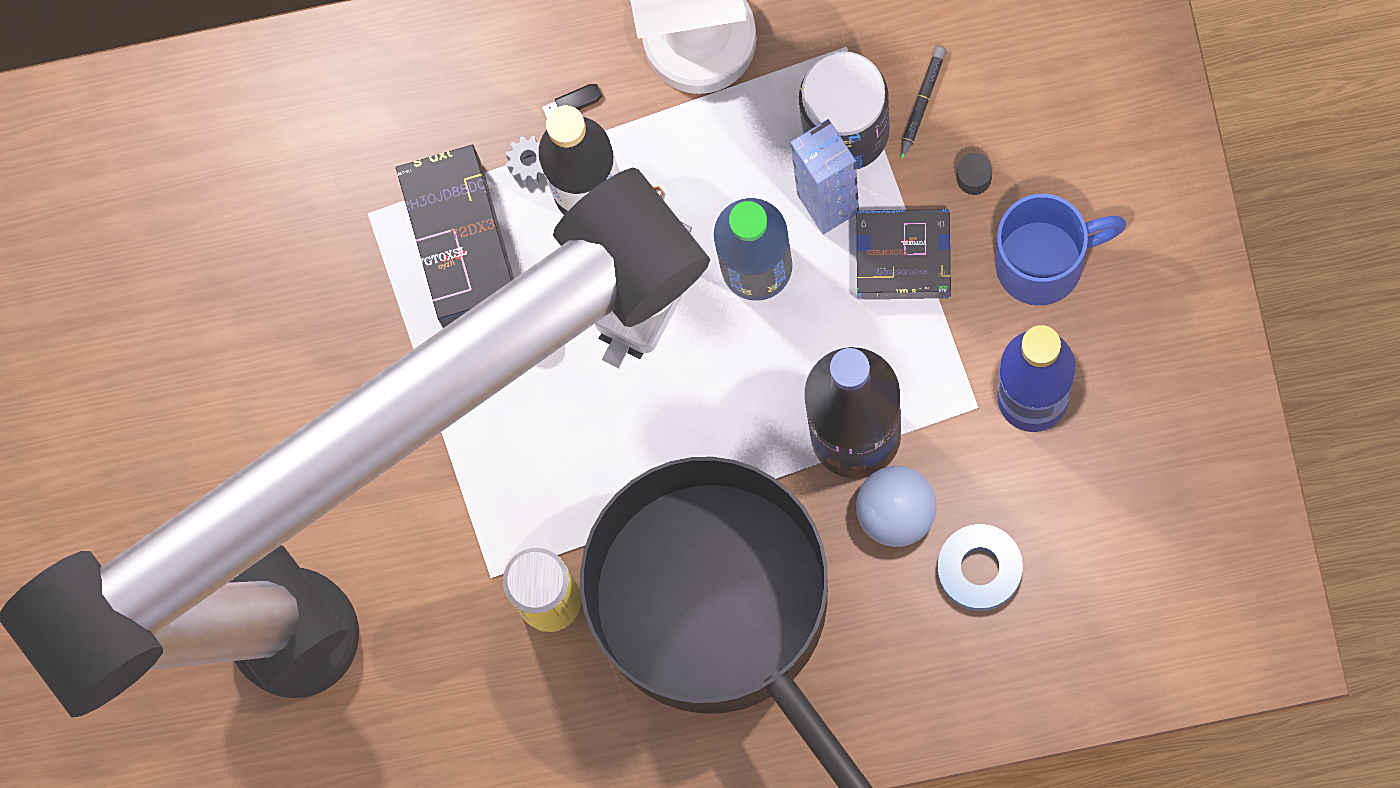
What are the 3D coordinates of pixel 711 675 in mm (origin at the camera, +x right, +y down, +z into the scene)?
(10, 233, 3355)

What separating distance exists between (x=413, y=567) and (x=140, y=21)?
0.77 m

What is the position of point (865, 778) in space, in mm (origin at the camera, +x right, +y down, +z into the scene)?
(131, 305, 3210)

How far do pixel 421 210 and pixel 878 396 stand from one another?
0.45 meters

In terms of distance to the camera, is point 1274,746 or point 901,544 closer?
point 901,544

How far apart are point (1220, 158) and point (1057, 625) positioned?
420 millimetres

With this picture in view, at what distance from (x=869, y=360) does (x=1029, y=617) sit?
30.7 centimetres

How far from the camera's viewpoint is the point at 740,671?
335.4 centimetres

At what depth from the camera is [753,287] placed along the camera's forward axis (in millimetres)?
3359

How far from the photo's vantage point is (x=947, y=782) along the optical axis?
4090 mm

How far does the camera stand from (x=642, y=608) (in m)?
3.37

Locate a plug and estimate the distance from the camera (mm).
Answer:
(576,98), 3444 mm

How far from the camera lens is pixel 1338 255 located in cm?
416.5

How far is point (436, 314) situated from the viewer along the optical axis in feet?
11.02

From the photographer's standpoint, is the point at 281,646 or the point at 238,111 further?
the point at 238,111

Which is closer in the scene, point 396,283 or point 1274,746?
point 396,283

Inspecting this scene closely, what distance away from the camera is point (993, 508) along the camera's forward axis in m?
3.37

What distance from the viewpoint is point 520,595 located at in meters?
3.25
